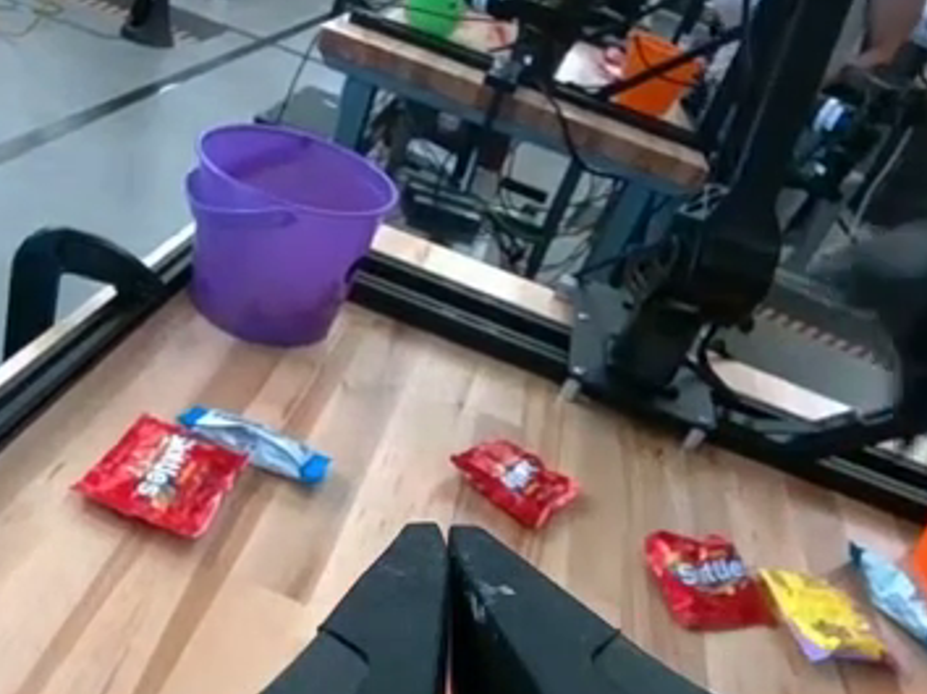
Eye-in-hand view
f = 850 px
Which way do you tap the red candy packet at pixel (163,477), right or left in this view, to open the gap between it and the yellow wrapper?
left

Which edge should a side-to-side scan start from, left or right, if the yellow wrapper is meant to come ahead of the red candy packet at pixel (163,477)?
right

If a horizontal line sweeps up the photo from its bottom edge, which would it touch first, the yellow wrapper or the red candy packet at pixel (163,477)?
the yellow wrapper

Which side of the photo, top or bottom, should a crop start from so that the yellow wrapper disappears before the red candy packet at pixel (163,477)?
bottom

